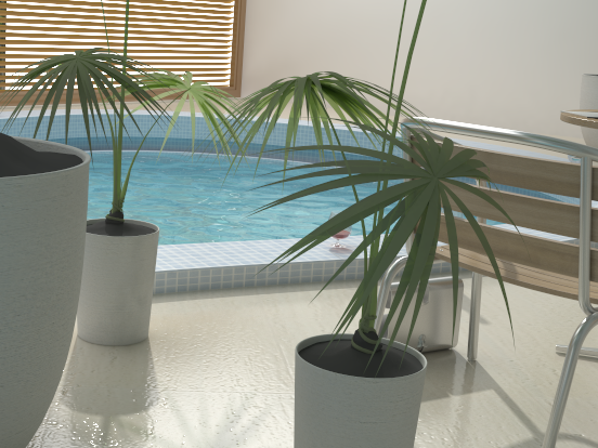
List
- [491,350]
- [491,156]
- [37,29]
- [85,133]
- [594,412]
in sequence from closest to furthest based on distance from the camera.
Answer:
[491,156] → [594,412] → [491,350] → [85,133] → [37,29]

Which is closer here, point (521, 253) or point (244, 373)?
point (521, 253)

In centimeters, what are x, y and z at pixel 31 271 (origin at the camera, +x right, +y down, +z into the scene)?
(-48, 9, 169)

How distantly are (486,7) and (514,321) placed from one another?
7.19 metres

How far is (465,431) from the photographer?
2.35 m

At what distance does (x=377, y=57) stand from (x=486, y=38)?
4.22 ft

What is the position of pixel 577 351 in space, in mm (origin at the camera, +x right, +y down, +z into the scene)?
(587, 269, 2106)

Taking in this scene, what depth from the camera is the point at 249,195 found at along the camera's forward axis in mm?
6691

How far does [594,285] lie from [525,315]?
1.01 m

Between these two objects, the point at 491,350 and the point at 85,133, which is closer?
the point at 491,350

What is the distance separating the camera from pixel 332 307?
3.27 meters

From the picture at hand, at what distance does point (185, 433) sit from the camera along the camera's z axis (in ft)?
7.18

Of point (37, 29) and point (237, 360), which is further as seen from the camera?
point (37, 29)

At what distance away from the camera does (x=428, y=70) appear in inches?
409

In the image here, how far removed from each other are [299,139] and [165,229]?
3.16 meters

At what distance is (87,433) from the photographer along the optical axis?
7.02 feet

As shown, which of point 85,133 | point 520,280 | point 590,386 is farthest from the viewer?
point 85,133

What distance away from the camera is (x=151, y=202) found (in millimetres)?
6163

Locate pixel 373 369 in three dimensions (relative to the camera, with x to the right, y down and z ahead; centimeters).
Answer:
(13, 26, 178)

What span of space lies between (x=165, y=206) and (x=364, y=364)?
444 centimetres

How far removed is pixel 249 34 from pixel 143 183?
17.3ft

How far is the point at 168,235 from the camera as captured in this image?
5.29m

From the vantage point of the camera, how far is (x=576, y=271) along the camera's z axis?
84.9 inches
